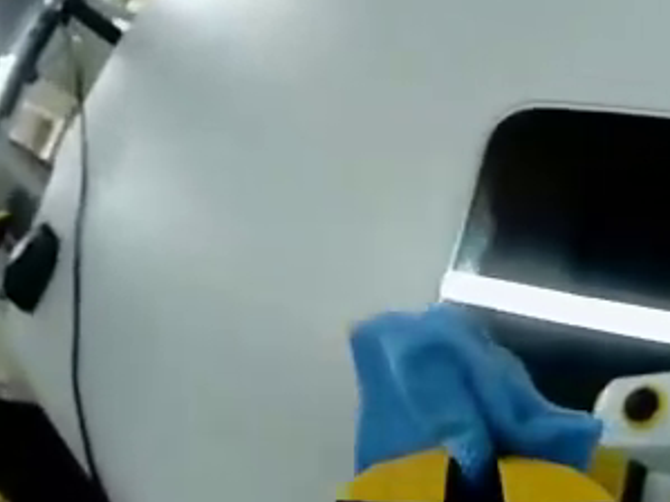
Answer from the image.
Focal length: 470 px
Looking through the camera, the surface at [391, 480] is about 91 mm away.
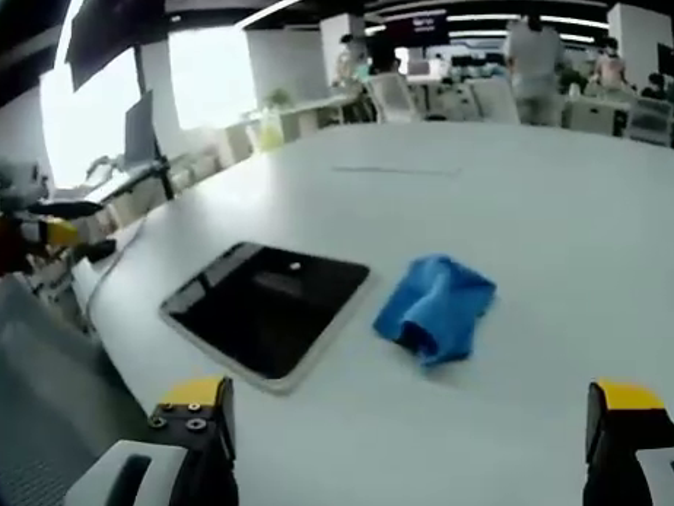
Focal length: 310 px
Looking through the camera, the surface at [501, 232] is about 334 mm away.
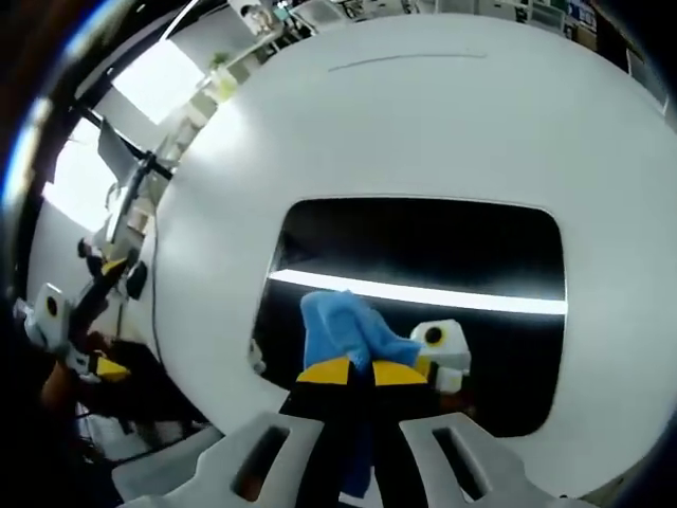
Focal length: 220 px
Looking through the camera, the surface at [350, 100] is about 245 mm away.
